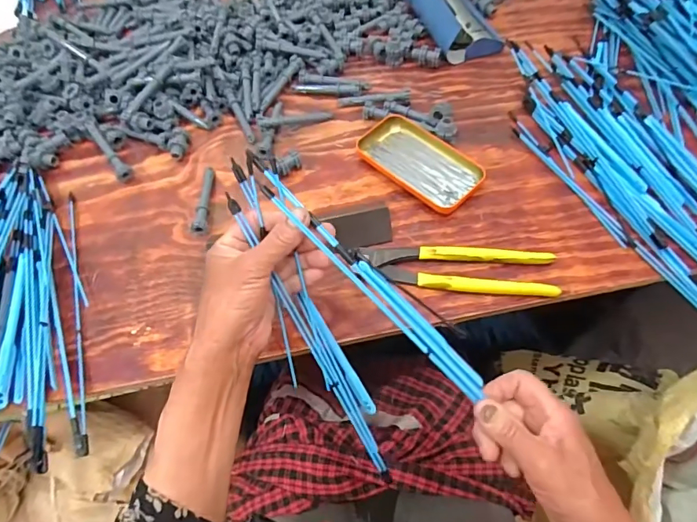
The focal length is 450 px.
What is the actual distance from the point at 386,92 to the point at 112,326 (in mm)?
440

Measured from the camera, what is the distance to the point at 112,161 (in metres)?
0.552

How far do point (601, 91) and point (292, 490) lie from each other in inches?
24.68

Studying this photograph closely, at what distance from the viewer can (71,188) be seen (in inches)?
22.08

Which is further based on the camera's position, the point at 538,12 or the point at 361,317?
the point at 538,12

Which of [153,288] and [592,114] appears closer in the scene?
[153,288]

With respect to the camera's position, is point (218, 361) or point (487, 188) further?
point (487, 188)

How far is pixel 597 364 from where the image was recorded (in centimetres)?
80.8

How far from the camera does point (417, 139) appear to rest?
55.4 centimetres

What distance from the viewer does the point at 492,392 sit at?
1.219ft

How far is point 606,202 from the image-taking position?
492mm

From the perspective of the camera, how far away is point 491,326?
1.008 m

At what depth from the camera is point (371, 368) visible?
70.1cm

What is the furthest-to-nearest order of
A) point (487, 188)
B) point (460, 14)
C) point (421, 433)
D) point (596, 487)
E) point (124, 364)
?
point (460, 14) → point (421, 433) → point (487, 188) → point (124, 364) → point (596, 487)

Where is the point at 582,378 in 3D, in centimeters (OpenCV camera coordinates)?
(41.5, 20.8, 79.4)

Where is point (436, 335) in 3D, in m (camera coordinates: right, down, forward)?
(0.073, 0.062, 0.369)

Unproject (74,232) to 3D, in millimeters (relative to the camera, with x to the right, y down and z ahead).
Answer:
(-317, -33, 520)

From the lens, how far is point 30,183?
1.729 feet

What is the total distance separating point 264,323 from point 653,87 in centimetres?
59.5

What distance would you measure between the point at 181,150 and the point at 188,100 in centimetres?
9.4

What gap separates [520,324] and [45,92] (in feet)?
3.256

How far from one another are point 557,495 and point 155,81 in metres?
0.627

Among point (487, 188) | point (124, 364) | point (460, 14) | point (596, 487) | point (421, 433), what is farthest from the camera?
point (460, 14)
